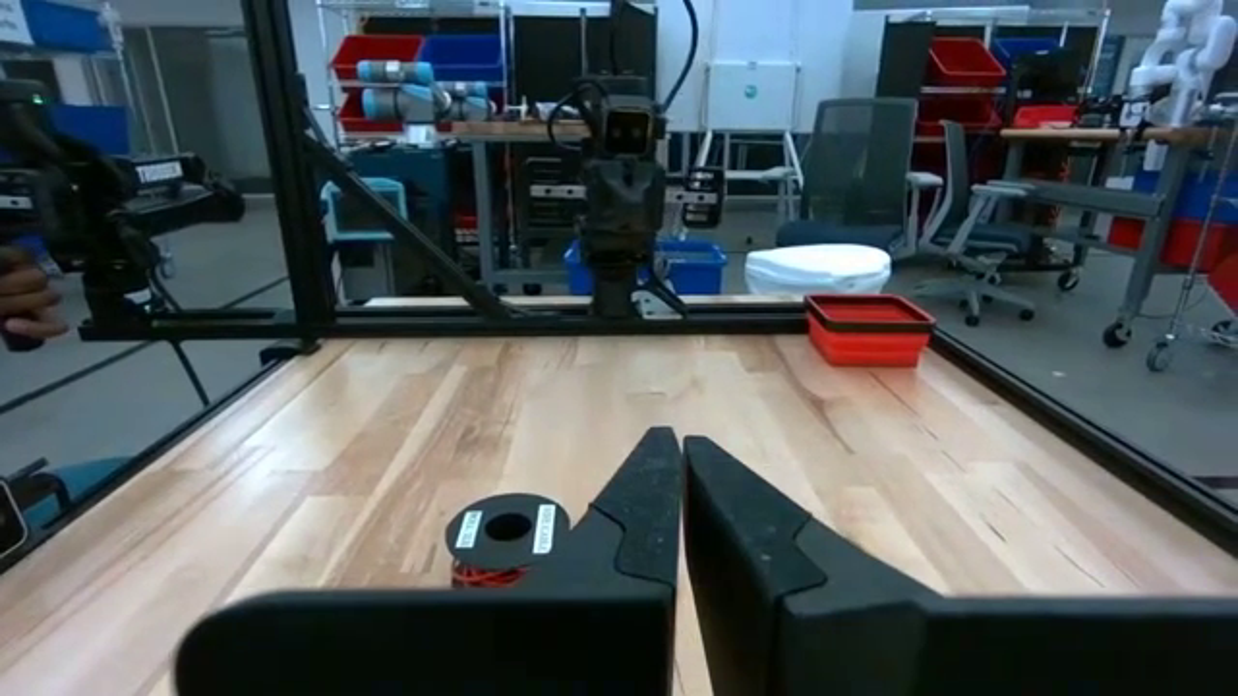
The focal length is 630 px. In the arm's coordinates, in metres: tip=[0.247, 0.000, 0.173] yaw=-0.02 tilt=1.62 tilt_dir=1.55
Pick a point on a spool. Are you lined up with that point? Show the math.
Spool: at (505, 532)
Where the gripper would land, going straight down: below the picture
Gap right in the picture ≈ -0.078 m
Gap up in the picture ≈ 0.200 m
Picture right, in the arm's axes = (cos(yaw), sin(yaw)) = (cos(-0.02), sin(-0.02)) = (1.000, -0.020)
Picture up, in the arm's axes = (-sin(yaw), cos(yaw)) = (0.020, 1.000)
Move = gap right × picture right + gap up × picture up = -0.078 × (1.000, -0.020) + 0.200 × (0.020, 1.000) = (-0.074, 0.202) m
Goal = tip + move = (0.247, 0.000) + (-0.074, 0.202) = (0.173, 0.202) m
Length of the move = √((-0.074)² + 0.202²) = 0.215 m
Lined up (within 0.02 m)? 0.215 ≥ 0.02, so no
